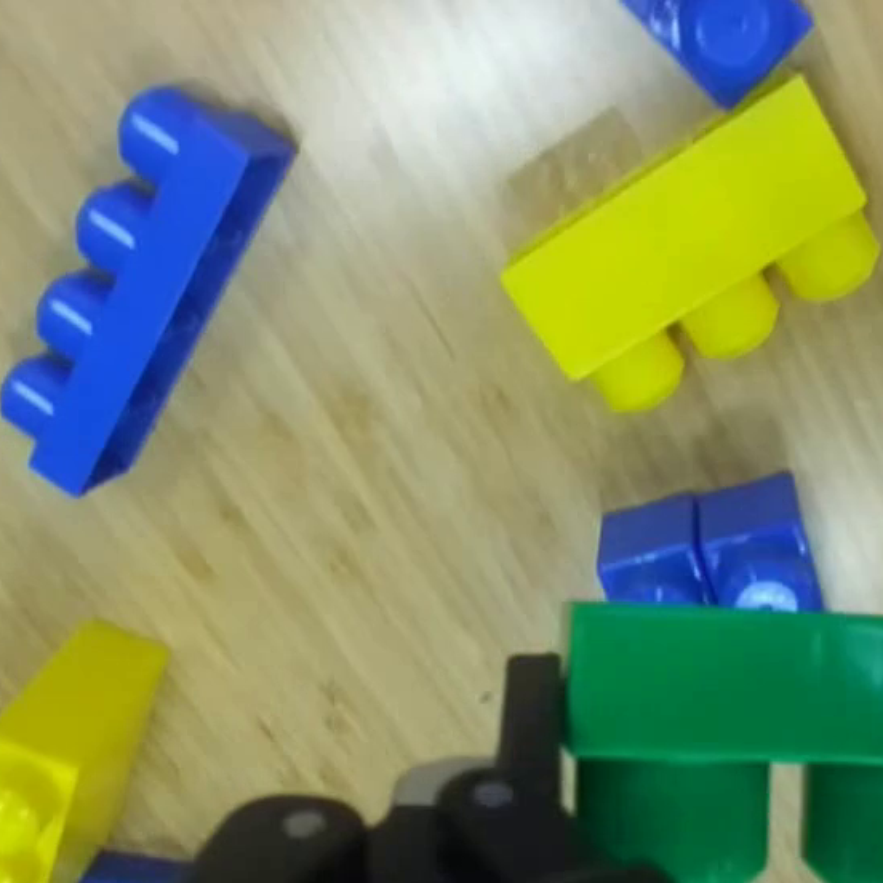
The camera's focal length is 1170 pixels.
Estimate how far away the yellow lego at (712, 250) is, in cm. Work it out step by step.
True size ≈ 9.4 cm
Endpoints: (550, 350), (851, 166)
Size in pixels = √((851 - 550)² + (350 - 166)²) = 353 px
Distance from the camera = focal length × true size / size in pixels = 1170 × 9.4 / 353 = 31.2 cm
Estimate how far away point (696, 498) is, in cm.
38.2
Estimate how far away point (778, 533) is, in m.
0.348
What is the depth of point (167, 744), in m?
0.459
